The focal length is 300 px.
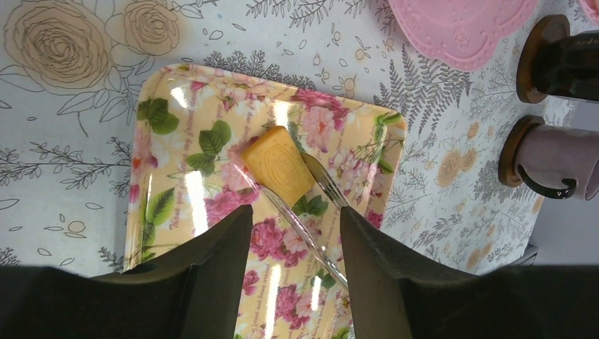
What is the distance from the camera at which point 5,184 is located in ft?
0.467

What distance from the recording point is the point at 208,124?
0.602 ft

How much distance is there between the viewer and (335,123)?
237mm

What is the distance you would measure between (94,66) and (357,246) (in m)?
0.150

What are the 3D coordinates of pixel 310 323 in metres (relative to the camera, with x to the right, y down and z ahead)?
(0.009, 0.148, 0.298)

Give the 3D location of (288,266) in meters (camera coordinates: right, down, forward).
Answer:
(-0.011, 0.079, 0.255)

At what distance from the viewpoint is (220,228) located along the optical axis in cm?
10.9

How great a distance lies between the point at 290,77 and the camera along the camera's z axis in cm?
20.7

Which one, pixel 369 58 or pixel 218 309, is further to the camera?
pixel 369 58

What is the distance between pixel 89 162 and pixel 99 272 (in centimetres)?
6.8

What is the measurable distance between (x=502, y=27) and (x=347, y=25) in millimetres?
188

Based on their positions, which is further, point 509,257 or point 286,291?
point 509,257

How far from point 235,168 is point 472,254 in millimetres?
443

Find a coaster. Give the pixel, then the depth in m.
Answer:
[510,150], 0.416 m

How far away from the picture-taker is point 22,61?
0.133 m

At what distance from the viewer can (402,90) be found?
0.273 m

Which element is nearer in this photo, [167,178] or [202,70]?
[202,70]

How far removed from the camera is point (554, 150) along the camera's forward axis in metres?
0.390
